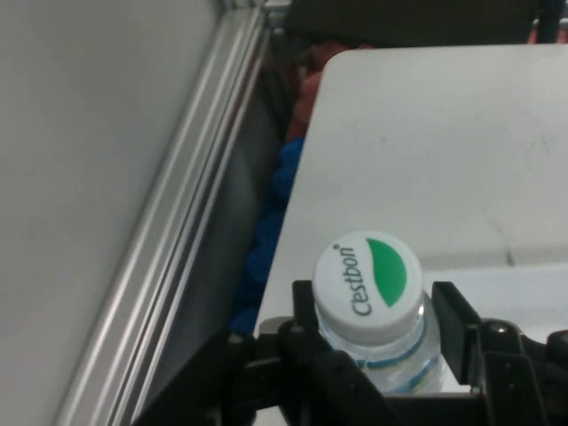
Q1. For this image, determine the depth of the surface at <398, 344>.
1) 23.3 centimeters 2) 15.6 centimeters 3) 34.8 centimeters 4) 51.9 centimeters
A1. 2) 15.6 centimeters

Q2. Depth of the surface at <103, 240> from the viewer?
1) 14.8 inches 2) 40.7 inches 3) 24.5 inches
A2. 3) 24.5 inches

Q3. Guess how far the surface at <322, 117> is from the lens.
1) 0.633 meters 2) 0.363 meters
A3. 1) 0.633 meters

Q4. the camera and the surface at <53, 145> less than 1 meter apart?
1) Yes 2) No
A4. 1) Yes

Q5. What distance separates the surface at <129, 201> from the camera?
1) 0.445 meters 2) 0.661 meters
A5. 2) 0.661 meters

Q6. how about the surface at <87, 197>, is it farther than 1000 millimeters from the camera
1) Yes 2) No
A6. 2) No

